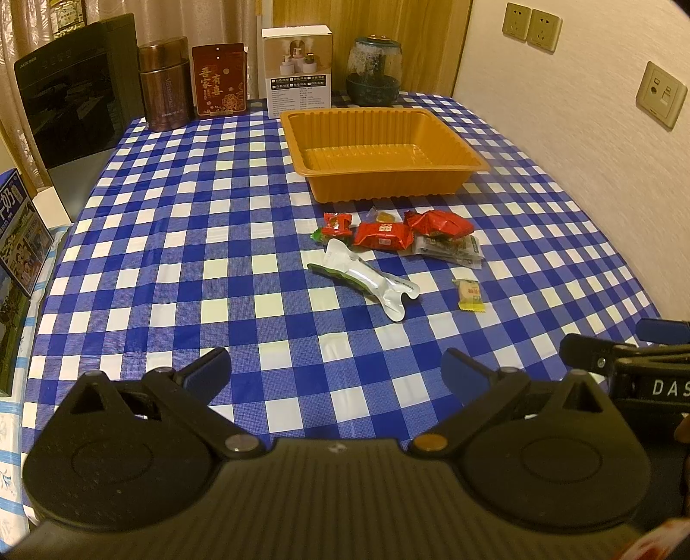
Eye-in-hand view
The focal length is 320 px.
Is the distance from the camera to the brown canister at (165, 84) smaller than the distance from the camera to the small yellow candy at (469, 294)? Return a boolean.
False
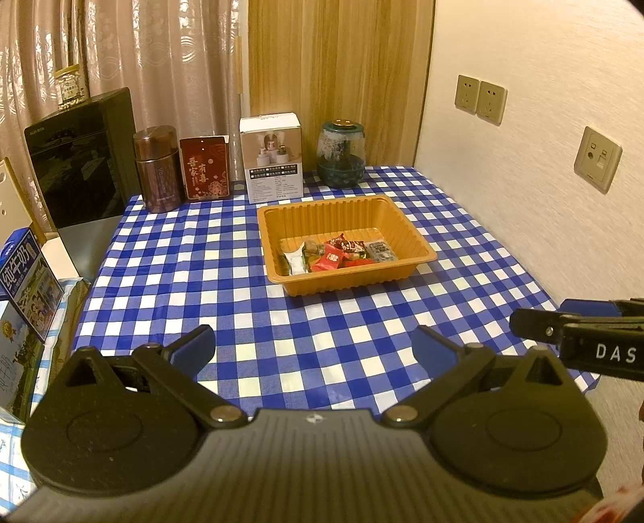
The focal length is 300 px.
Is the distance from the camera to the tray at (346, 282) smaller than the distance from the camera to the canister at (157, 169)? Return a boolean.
True
